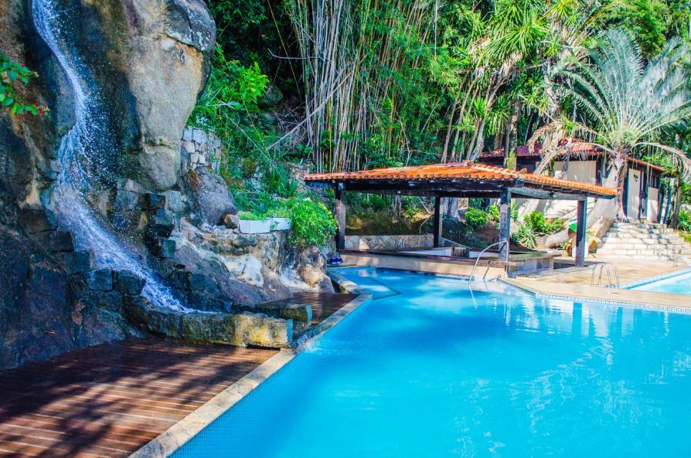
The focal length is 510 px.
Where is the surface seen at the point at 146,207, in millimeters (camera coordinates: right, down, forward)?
(-2661, -289, 6915)

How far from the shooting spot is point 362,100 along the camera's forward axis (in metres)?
14.6

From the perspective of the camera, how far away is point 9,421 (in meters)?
3.23

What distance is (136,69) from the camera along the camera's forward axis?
7523mm

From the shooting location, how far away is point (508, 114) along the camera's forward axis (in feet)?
61.4

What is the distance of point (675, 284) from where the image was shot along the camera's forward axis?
1312 centimetres

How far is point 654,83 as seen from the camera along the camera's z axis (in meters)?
16.8

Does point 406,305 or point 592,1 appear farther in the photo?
point 592,1

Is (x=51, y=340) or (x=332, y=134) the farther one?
(x=332, y=134)

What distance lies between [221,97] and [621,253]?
47.8 feet

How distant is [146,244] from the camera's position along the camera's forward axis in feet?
22.0

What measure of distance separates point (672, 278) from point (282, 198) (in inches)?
426

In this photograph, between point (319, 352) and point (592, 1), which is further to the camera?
point (592, 1)

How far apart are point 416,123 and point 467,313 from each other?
31.9 feet

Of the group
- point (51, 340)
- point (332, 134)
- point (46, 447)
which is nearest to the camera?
point (46, 447)

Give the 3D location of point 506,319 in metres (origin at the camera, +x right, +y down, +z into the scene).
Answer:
(2.49, 1.39, 7.89)

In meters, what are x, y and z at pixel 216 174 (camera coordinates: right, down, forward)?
(-2.33, -1.00, 9.37)

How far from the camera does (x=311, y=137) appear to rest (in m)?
14.3

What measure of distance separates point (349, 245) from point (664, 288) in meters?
8.12

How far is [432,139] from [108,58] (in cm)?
1169

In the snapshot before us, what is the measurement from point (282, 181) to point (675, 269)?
11281 mm

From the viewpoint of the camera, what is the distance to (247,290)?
7526 millimetres

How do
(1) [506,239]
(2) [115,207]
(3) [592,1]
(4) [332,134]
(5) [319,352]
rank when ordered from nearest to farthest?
1. (5) [319,352]
2. (2) [115,207]
3. (1) [506,239]
4. (4) [332,134]
5. (3) [592,1]
